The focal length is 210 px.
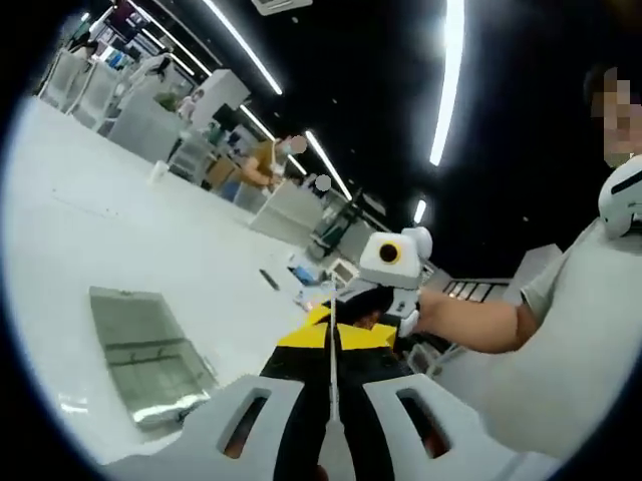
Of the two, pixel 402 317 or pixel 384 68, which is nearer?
pixel 402 317

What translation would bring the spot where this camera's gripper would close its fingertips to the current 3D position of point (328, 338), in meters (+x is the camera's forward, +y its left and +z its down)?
(-0.027, -0.001, 0.003)

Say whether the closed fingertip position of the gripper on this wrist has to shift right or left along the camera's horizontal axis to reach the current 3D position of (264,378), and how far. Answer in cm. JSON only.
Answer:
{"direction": "left", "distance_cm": 2.0}

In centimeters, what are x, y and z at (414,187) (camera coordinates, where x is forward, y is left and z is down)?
(411.1, -174.2, -91.8)

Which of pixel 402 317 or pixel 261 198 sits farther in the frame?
pixel 261 198

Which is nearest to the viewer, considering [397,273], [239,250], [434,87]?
[397,273]

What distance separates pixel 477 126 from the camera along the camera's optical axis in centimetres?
193.7

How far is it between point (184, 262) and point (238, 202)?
1069 millimetres

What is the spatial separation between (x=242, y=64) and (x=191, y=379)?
17.790 feet

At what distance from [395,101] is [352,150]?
1.973 metres

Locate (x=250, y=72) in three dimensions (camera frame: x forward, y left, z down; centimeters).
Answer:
(358.4, 183.8, -364.4)

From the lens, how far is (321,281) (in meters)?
1.285

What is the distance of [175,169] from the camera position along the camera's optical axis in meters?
2.258

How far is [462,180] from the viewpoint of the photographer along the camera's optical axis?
295.0 centimetres

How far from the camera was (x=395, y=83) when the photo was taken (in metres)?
2.242

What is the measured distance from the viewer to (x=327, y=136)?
14.857 ft

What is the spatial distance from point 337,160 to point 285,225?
413.6cm

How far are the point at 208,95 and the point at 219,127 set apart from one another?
4.212ft

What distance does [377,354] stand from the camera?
7.5 cm

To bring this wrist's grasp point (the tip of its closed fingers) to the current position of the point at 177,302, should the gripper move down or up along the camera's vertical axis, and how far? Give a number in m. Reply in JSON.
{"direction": "down", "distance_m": 0.101}

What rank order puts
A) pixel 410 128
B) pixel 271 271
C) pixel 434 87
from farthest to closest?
pixel 410 128, pixel 434 87, pixel 271 271

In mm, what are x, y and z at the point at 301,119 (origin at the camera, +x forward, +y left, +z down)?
(4482, 690, -2645)

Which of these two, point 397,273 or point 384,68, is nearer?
point 397,273

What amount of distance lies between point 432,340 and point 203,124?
567.2cm

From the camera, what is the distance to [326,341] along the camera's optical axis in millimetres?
91

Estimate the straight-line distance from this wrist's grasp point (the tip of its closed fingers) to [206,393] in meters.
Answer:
0.301

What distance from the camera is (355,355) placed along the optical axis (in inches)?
2.99
